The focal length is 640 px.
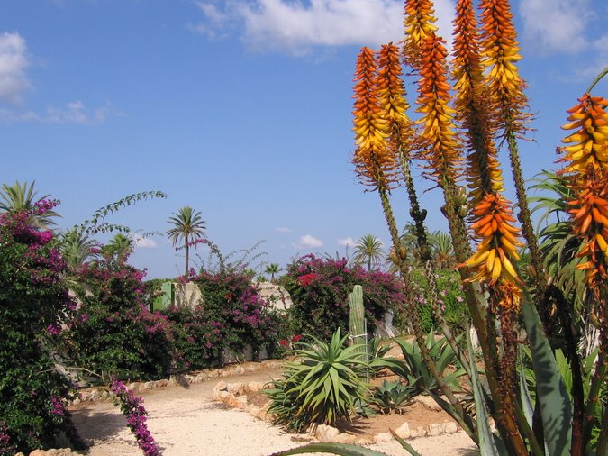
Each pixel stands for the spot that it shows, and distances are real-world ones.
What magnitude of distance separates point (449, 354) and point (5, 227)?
6652mm

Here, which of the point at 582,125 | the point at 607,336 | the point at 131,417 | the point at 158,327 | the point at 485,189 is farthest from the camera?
the point at 158,327

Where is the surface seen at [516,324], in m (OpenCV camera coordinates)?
(0.63, 0.29, 1.86)

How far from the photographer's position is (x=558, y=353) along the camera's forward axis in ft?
12.5

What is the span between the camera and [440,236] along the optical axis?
12.8 feet

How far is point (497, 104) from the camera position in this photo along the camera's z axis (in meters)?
2.10

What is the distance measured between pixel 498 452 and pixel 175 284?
14.3 m

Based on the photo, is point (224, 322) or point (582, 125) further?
point (224, 322)

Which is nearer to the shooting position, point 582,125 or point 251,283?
point 582,125

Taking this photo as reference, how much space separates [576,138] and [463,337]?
1.84 m

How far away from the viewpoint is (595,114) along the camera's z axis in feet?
5.16

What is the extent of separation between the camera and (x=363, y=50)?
7.48 ft

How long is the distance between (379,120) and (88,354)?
11543 millimetres

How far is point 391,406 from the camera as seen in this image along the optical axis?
9.69 meters

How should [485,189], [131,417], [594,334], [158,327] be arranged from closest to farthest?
[485,189] < [594,334] < [131,417] < [158,327]

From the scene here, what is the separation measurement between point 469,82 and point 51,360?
22.2 feet

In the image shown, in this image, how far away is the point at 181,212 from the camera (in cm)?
5044

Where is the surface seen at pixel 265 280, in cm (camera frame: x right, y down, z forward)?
(-116, 160, 1926)

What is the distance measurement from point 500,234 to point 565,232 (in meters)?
4.95

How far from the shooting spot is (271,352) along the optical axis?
55.9 ft

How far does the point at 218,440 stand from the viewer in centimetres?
865

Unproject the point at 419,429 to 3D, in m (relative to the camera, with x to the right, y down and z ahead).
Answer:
(1.56, 2.72, 8.46)

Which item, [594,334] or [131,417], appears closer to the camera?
[594,334]
